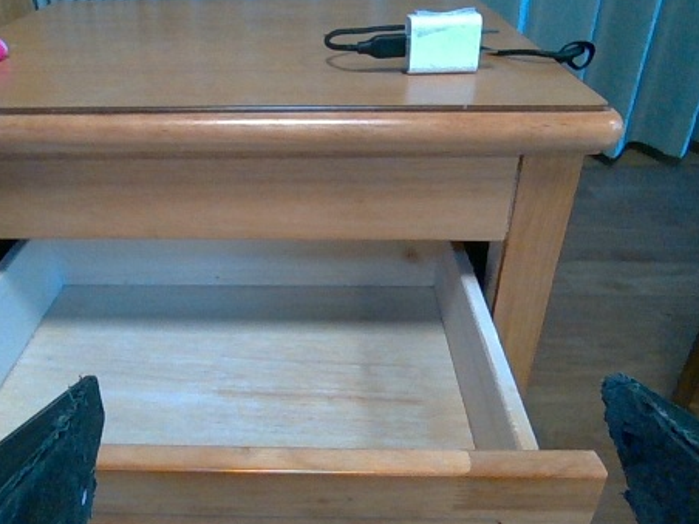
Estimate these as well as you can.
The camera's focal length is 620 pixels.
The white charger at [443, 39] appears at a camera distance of 0.412 metres.
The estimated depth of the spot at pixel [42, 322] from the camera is 0.484 metres.
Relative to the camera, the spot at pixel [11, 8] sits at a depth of 1.446 metres.
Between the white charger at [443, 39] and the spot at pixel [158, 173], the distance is 0.206 metres.
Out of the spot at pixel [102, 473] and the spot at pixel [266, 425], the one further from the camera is the spot at pixel [266, 425].
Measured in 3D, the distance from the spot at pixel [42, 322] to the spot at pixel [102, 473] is 0.278 metres.
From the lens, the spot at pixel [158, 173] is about 0.373 metres away.
